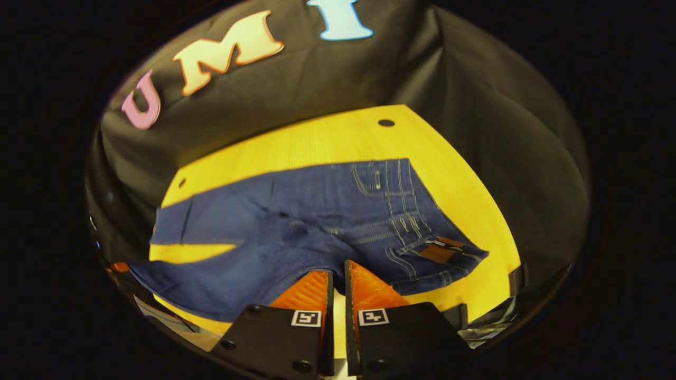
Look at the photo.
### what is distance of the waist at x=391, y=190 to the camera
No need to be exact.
approximately 31cm

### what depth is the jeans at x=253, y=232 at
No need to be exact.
approximately 29cm

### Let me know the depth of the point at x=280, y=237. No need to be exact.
approximately 26cm

